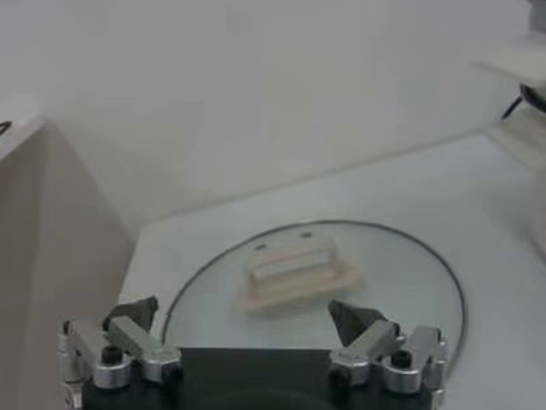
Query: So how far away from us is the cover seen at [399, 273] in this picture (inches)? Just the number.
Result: 17.0
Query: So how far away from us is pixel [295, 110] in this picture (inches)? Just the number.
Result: 23.7
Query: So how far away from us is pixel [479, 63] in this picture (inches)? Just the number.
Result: 12.6
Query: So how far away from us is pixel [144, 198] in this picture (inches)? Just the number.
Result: 25.0
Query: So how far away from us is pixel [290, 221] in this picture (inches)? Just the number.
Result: 22.0
